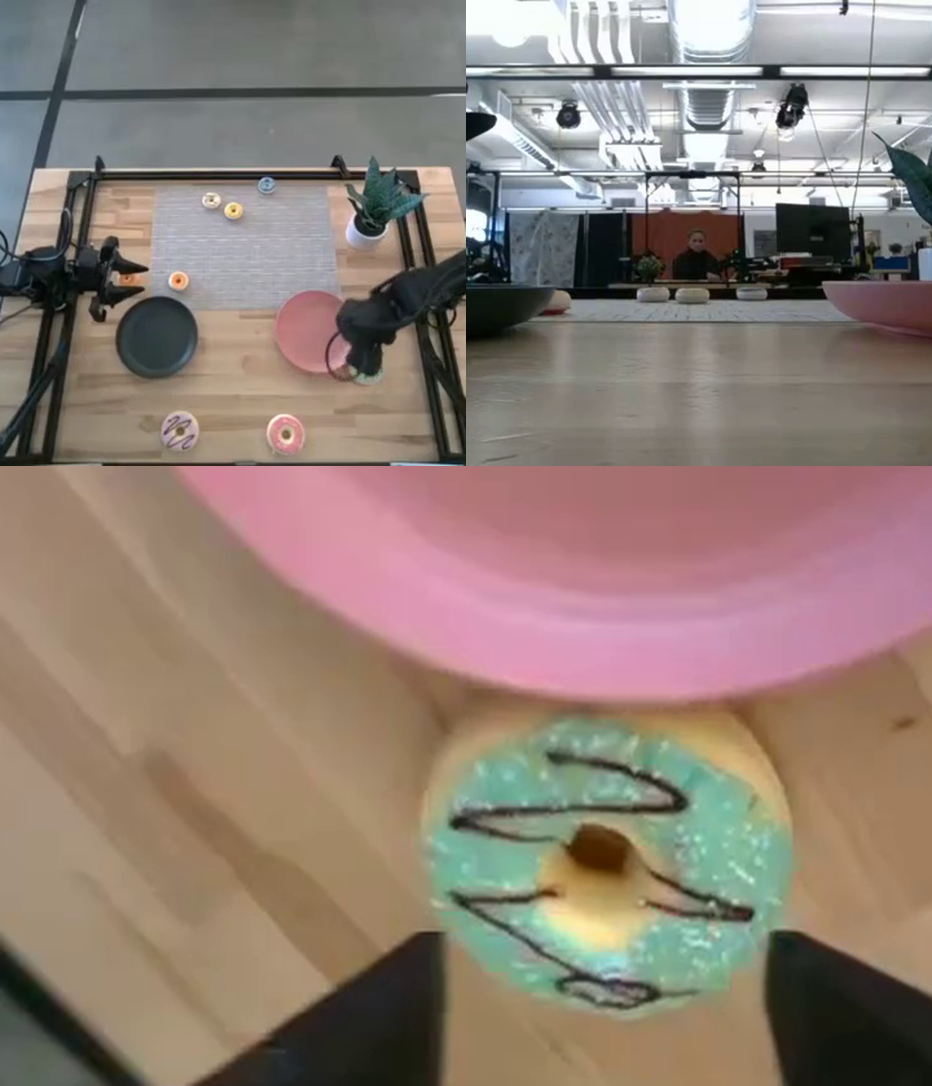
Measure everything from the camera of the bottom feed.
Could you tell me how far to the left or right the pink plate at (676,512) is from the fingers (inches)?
0.6 in right to line up with the pink plate at (676,512).
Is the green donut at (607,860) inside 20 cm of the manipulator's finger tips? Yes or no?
yes
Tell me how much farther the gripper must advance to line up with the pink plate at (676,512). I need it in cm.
Something like 7.7 cm.
